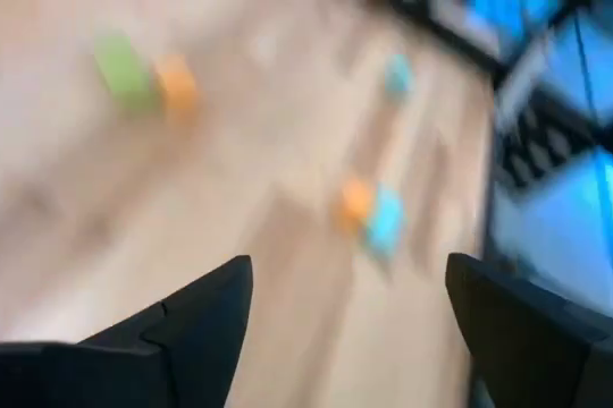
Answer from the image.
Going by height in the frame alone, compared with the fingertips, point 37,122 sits higher.
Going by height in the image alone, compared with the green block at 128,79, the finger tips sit lower.
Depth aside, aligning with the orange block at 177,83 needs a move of 13.8 centimetres left and 4.8 centimetres up.
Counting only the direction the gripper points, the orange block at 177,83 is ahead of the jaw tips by 25.7 centimetres.
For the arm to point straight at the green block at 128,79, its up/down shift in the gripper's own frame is 5.2 centimetres up.
